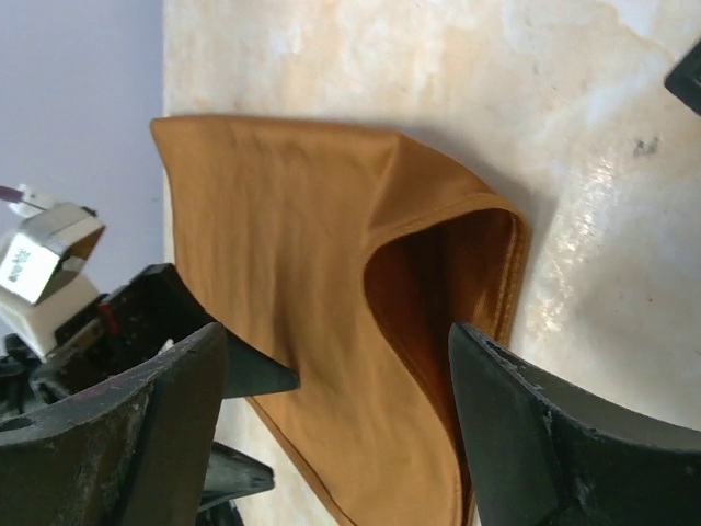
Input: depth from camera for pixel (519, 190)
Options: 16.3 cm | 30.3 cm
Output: 16.3 cm
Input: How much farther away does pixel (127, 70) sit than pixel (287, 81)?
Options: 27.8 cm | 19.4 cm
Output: 27.8 cm
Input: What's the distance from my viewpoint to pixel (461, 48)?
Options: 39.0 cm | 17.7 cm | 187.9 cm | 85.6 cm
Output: 17.7 cm
